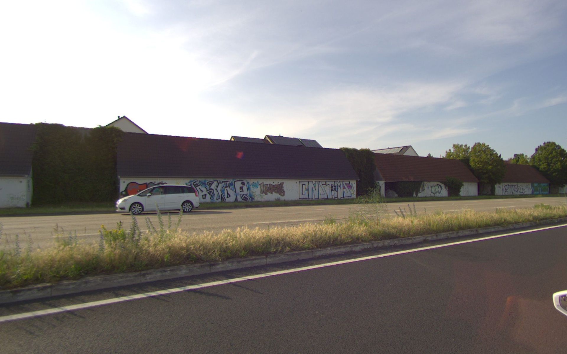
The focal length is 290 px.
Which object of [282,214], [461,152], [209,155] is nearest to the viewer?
[282,214]

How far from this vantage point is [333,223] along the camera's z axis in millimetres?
7221

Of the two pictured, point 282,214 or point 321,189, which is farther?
point 321,189

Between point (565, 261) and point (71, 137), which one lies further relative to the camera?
point (71, 137)

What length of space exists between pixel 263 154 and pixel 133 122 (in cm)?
1915

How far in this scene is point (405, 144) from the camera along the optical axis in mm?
73544

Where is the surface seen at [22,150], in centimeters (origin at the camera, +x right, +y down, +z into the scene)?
(-2007, -207, 2213)

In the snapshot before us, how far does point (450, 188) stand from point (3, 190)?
55.0 meters

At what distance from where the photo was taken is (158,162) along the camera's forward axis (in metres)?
26.5

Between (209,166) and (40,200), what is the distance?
13.6 m

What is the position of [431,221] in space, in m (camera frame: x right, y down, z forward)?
(4.13, 1.15, 8.22)

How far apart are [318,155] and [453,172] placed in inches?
1105

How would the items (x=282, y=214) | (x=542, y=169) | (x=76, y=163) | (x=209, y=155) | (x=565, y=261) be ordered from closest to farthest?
1. (x=565, y=261)
2. (x=282, y=214)
3. (x=76, y=163)
4. (x=209, y=155)
5. (x=542, y=169)

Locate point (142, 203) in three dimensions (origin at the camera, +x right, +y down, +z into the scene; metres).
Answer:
(-8.03, 1.30, 16.31)

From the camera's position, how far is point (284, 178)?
32.8 metres

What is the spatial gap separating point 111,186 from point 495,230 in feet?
91.7

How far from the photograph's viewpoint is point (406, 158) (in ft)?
153

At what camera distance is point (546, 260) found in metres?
5.57

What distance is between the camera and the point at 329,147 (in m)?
39.6

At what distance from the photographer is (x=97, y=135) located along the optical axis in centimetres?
2591

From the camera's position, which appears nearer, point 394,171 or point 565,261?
point 565,261

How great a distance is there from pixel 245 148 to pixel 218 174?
5.43 metres

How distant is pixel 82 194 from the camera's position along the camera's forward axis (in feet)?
80.6
